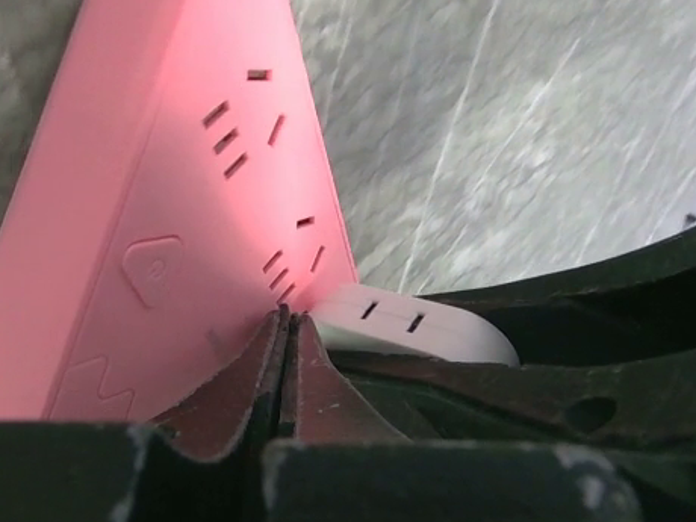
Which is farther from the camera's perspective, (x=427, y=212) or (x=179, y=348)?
(x=427, y=212)

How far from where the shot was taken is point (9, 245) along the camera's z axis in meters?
0.108

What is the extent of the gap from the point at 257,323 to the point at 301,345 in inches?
1.26

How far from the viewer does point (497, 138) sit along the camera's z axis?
0.889 ft

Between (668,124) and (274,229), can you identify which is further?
(668,124)

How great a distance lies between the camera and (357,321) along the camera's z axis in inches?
5.69

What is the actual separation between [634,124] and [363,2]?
0.285 metres

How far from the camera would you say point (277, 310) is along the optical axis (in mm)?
144

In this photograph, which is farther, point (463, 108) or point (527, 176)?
point (527, 176)

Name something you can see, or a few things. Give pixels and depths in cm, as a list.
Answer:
- white plug (413, 324): 14.2 cm
- socket (180, 161): 11.0 cm

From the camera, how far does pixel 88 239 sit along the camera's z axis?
102mm

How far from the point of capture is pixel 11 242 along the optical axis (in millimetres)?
108

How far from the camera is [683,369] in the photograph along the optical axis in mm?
91

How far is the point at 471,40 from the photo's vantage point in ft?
0.738

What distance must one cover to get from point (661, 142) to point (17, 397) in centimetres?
47.6

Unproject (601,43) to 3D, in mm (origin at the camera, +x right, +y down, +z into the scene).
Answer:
(129, -112, 308)

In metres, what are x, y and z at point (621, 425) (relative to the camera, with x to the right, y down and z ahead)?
(0.041, 0.025, 0.092)

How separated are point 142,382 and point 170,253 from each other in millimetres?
28
